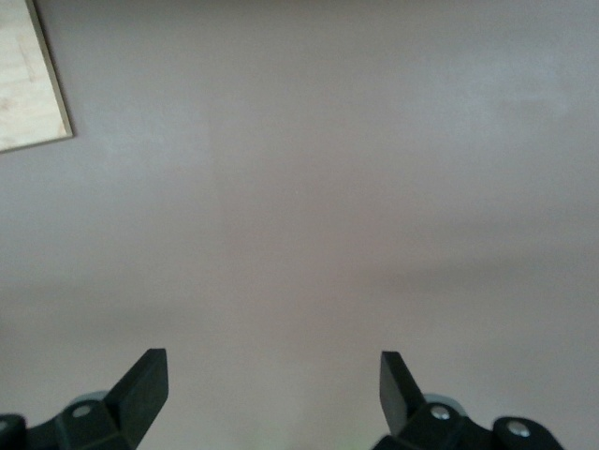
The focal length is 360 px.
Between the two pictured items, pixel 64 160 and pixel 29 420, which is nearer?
pixel 64 160

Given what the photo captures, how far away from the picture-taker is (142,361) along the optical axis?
0.141 m

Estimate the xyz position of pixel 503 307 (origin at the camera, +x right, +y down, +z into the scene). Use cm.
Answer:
(34.9, 14.1, 62.4)

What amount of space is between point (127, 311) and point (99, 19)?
475 millimetres

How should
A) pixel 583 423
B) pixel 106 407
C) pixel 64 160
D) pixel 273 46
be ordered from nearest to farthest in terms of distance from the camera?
pixel 106 407, pixel 273 46, pixel 64 160, pixel 583 423

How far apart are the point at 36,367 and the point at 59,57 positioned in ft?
1.771

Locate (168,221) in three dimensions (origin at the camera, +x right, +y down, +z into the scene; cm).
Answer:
(-22.3, -0.8, 60.6)

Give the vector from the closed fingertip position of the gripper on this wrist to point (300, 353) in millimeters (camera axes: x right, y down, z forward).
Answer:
(9, 167, 481)

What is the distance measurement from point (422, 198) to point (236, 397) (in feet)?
1.591

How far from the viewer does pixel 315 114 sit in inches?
22.48

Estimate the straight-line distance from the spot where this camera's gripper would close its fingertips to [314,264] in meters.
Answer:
0.453

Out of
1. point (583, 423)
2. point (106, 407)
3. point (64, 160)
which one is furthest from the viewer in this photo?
point (583, 423)

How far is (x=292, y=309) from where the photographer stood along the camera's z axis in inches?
24.82

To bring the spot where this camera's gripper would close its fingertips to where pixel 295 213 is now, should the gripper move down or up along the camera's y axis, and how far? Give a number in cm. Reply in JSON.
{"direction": "up", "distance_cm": 8.1}

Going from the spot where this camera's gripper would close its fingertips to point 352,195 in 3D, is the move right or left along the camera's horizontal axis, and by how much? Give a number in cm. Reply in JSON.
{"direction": "right", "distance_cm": 9.3}

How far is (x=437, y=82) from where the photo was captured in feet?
1.834

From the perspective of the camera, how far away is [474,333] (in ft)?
2.078

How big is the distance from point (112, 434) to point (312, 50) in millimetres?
568

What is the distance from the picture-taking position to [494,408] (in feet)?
2.163

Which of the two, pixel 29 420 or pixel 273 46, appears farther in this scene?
pixel 29 420

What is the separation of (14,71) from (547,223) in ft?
2.893

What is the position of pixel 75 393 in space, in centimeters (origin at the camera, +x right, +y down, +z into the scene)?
(-42.0, 30.9, 66.5)

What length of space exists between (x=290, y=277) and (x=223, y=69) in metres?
0.350

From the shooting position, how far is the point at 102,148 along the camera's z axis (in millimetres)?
585

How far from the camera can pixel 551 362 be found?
641mm

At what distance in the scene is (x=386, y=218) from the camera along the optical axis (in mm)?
600
